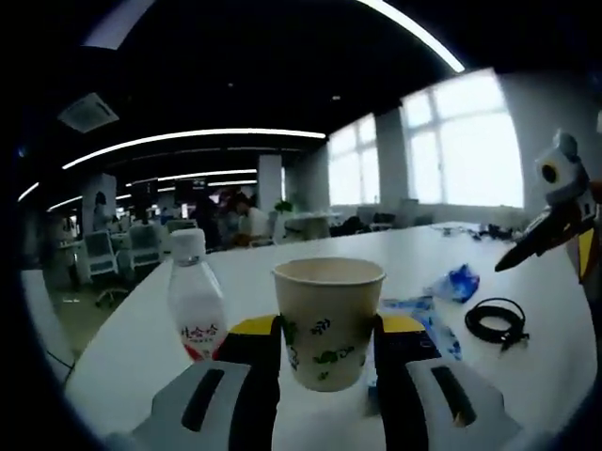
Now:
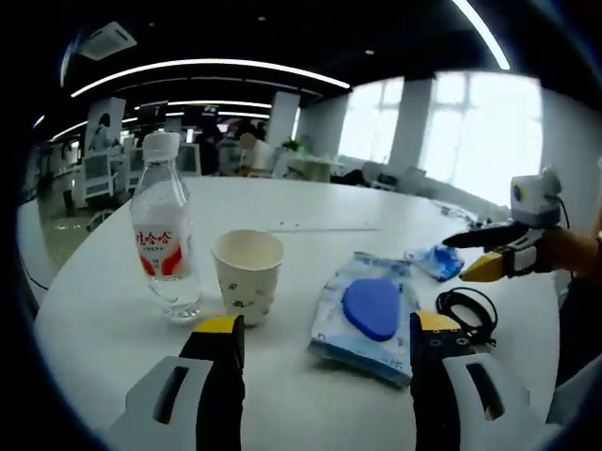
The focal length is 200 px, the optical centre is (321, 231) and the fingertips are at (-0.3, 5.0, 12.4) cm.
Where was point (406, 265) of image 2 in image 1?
[429, 299]
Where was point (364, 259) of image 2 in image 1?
[391, 305]
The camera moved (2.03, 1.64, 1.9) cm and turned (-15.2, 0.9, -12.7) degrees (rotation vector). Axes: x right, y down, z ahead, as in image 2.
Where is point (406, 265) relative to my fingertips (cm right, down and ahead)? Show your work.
Match in image 1: (429, 299)
Lens distortion: too large to triangulate
Depth by eye ≈ 30.9 cm
Right of the camera ≈ 14.3 cm
Down from the camera ≈ 5.7 cm
Offset = (right, down, depth) - fingertips = (14.3, 5.7, 30.9) - (-0.3, 5.0, 12.4) = (14.6, 0.7, 18.5) cm
If I closed now, would that point be between the fingertips? no
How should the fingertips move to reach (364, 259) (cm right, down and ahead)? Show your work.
Match in image 1: (391, 305)
Lens distortion: small
Corrected for the turn = (391, 305) rotated by (15.2, -0.9, 12.7) degrees = (372, 261)
Disparity in x = 372 - 364 = 8 px, too small to triangulate
Depth by eye ≈ 32.1 cm
Right of the camera ≈ 7.1 cm
Down from the camera ≈ 4.6 cm
Offset = (right, down, depth) - fingertips = (7.1, 4.6, 32.1) - (-0.3, 5.0, 12.4) = (7.4, -0.4, 19.7) cm
If I closed now, would that point be between the fingertips? no
